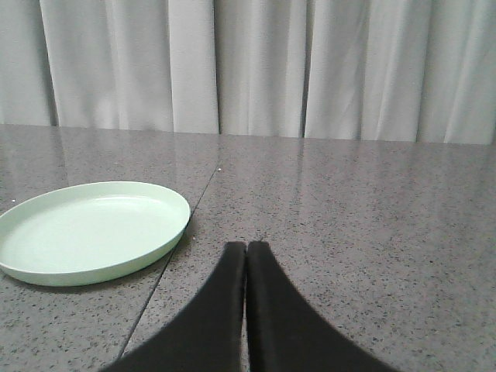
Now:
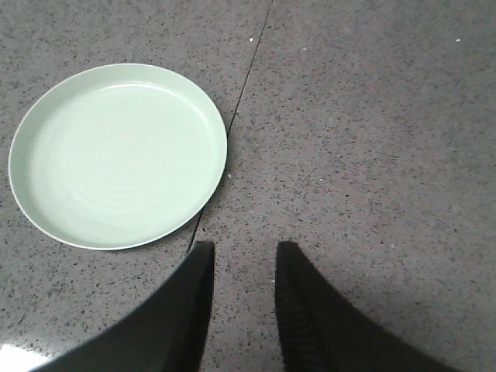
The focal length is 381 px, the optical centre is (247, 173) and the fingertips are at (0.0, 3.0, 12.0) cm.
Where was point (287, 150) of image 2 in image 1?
[243, 221]
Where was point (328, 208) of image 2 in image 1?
[287, 247]
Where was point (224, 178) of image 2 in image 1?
[189, 239]
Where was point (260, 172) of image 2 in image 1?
[222, 234]
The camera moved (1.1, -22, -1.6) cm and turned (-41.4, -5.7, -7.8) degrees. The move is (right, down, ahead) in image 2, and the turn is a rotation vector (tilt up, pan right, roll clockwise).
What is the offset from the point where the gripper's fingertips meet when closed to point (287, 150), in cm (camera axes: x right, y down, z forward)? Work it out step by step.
Same point in image 1: (243, 221)
Lens distortion: small
Corrected for the turn = (243, 221) rotated by (41.4, 5.7, 7.8) degrees = (300, -84)
Parallax in y = -84 − 150 = -234 px
Pixels from centre = -84 − 173 = -257 px
Depth = (focal length × move down − pixels from centre × move ahead) / parallax = (381 × (-22) − (-257) × (-1.6)) / (-234) = (-8382 − 411.2) / (-234) = -8793.2 / (-234) = 37.6 cm
Right of the camera = (x − centre x) × depth / focal length = (287 − 247) × 37.6 / 381 = 3.9 cm
Down from the camera = (y − centre y) × depth / focal length = (150 − 173) × 37.6 / 381 = -2.3 cm
Offset = (right, down, depth) − fingertips = (3.9, -2.3, 37.6) − (0.0, 3.0, 12.0) = (3.9, -5.3, 25.6) cm
Would the fingertips close on that exact spot? no
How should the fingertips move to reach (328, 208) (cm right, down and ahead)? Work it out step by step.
Same point in image 1: (287, 247)
Lens distortion: small
Corrected for the turn = (287, 247) rotated by (41.4, 5.7, 7.8) degrees = (345, -42)
Parallax in y = -42 − 208 = -250 px
Pixels from centre = -42 − 173 = -215 px
Depth = (focal length × move down − pixels from centre × move ahead) / parallax = (381 × (-22) − (-215) × (-1.6)) / (-250) = (-8382 − 344) / (-250) = -8726 / (-250) = 34.9 cm
Right of the camera = (x − centre x) × depth / focal length = (328 − 247) × 34.9 / 381 = 7.4 cm
Down from the camera = (y − centre y) × depth / focal length = (208 − 173) × 34.9 / 381 = 3.2 cm
Offset = (right, down, depth) − fingertips = (7.4, 3.2, 34.9) − (0.0, 3.0, 12.0) = (7.4, 0.2, 22.9) cm
Would the fingertips close on that exact spot? no
